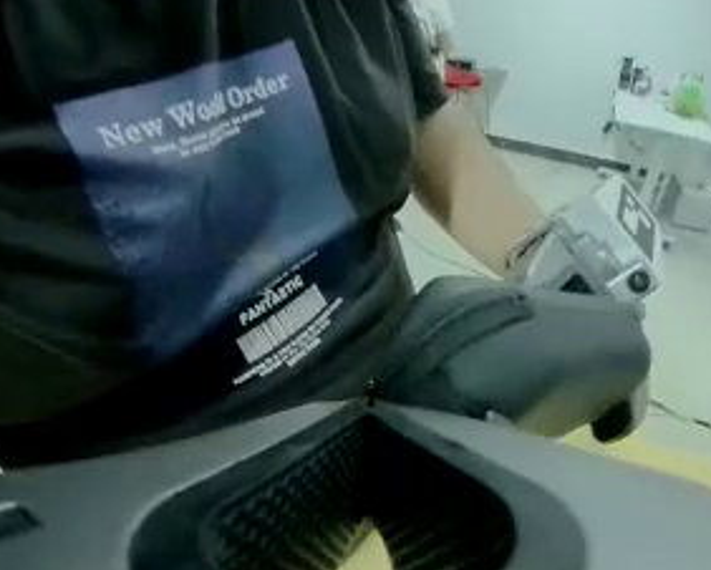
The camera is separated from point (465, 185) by 1 foot.
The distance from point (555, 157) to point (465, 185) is 11 feet.
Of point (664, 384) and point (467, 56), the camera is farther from point (467, 56).
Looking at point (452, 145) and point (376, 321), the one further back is point (452, 145).
